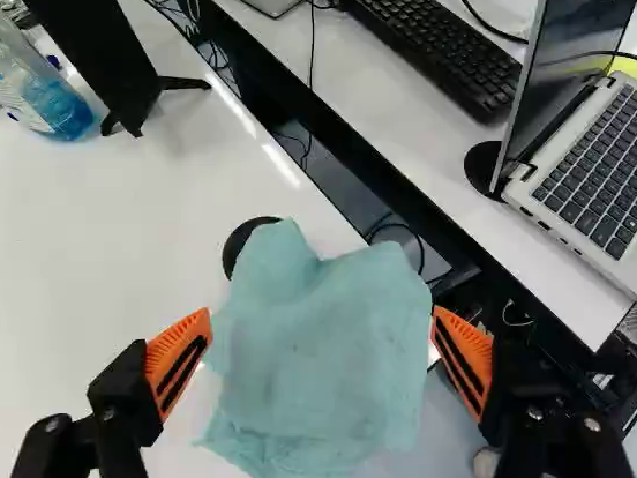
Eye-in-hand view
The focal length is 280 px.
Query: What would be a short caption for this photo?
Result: Robot grippers at a cloth on a desk
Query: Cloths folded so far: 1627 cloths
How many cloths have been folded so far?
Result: So far, 1627 cloths have been folded.
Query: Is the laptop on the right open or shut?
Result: Open
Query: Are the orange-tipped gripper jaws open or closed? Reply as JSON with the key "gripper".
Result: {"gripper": "open"}
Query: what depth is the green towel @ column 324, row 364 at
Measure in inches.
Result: 8.4
